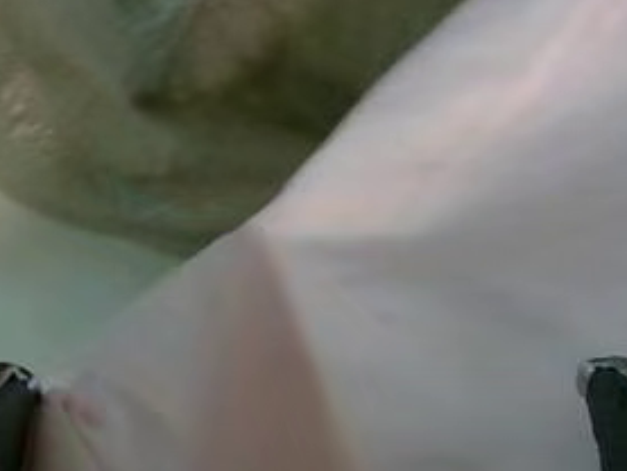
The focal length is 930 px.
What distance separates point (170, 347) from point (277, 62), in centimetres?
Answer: 30.2cm.
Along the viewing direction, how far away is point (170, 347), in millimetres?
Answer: 111mm.
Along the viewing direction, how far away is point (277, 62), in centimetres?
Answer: 40.0cm.
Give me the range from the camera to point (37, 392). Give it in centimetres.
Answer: 9.7cm.
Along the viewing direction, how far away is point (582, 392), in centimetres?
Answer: 13.0cm.
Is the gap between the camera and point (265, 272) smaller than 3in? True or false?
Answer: False.
